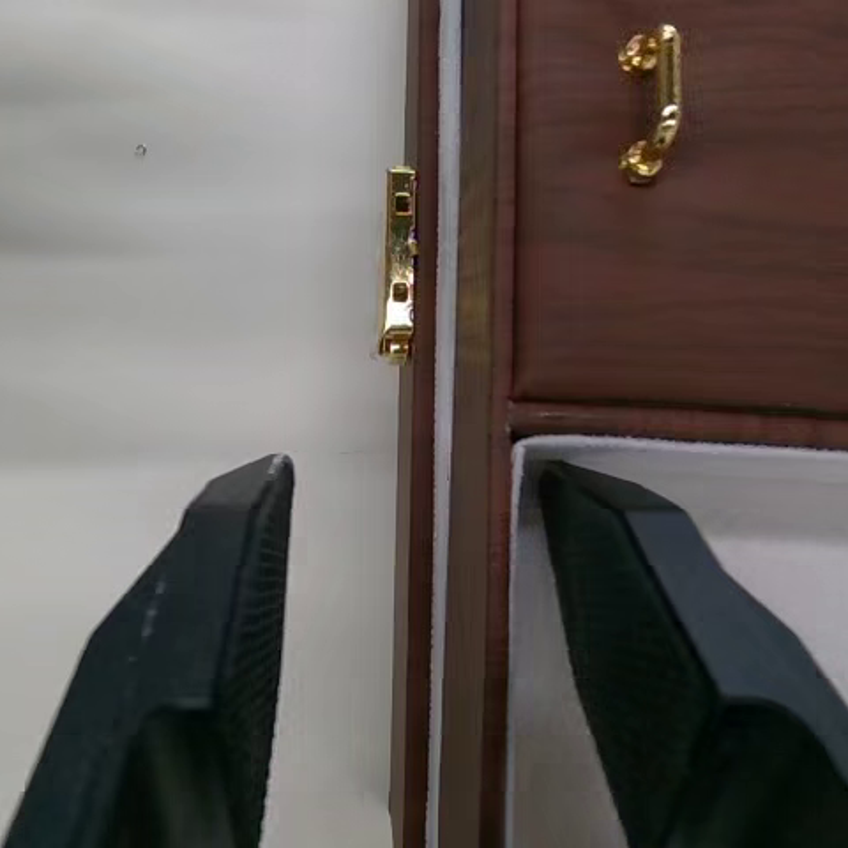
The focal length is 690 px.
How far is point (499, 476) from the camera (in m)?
0.080
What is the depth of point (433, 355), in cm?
10.7
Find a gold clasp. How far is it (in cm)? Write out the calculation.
Position in the image: (396, 299)
Edge pixels: (394, 363), (403, 167)
Span in pixels = sqrt((403 - 394)^2 + (363 - 167)^2) = 196 px
True span: about 3.2 cm
Depth = focal length * true span / span in pixels = 690 * 3.2 / 196 = 11.3 cm
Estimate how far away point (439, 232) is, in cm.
10.5
